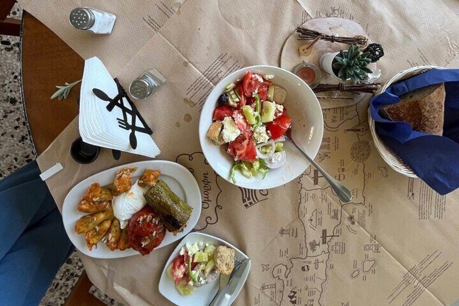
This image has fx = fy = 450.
I'd like the real length of the white oval plate at pixel x=106, y=178, please. -> 27 cm
How far does the bread basket at pixel x=378, y=140 sit from the small square plate at pixel x=203, y=290? -> 46 cm
In the real world, how wide is the bread basket at pixel x=378, y=140? -> 19 cm
How big is the folded white napkin at pixel x=107, y=119 along its longest side? -> 20 cm
